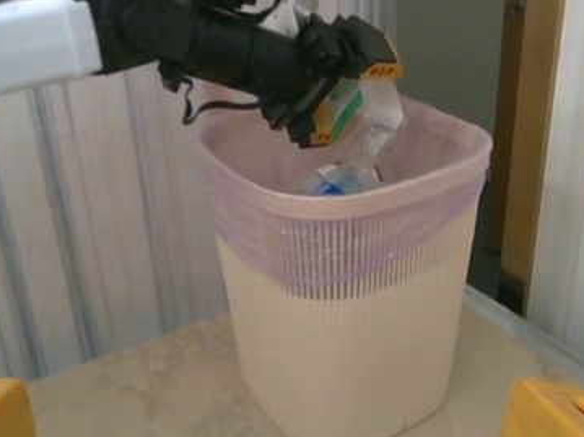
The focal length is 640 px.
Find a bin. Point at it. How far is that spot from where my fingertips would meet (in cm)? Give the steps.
Where the fingertips would meet: at (267, 408), depth ≈ 9.4 cm
Bin: at (344, 283), depth ≈ 54.1 cm
Ahead = object depth − fingertip depth = 54.1 − 9.4 = 44.7 cm
Right of the fingertips ≈ 6.8 cm
Down from the fingertips ≈ 5.5 cm
Total distance = √(ahead² + right² + down²) = √(44.7² + 6.8² + 5.5²) = 45.5 cm
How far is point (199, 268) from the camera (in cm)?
92.5
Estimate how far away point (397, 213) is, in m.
0.519
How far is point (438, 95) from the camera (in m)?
2.781
